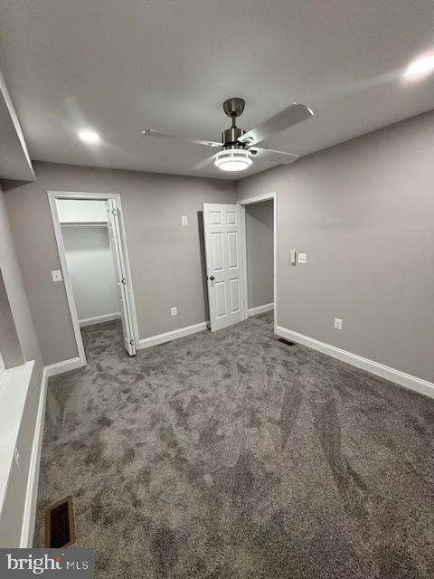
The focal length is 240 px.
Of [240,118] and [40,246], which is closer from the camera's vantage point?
[240,118]

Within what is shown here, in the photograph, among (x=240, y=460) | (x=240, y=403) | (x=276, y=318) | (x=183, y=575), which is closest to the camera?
(x=183, y=575)

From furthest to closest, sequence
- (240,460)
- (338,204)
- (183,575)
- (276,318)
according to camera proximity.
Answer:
(276,318)
(338,204)
(240,460)
(183,575)

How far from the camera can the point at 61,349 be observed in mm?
2988

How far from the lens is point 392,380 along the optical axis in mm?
2449

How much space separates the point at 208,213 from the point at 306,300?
190 cm

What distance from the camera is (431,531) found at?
48.5 inches

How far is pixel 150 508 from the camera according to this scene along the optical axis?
1405mm

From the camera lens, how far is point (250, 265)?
172 inches

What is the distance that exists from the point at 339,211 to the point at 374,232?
0.46m

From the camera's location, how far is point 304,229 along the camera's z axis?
3.11m

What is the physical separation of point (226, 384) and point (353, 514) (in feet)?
4.65

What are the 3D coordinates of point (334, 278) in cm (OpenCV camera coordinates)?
(140, -13, 286)

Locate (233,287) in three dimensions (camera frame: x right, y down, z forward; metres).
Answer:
(0.29, -0.04, 4.15)

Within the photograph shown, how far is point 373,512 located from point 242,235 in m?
3.54

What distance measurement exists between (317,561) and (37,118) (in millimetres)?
3124

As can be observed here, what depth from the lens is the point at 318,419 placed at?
2016mm

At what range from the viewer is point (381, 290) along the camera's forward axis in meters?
2.45

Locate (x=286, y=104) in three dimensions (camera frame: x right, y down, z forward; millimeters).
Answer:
(498, -1330, 1734)

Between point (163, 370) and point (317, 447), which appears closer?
point (317, 447)

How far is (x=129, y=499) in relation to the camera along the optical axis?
1461 mm

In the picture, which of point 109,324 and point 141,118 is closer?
point 141,118

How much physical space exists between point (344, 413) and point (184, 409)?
1395mm
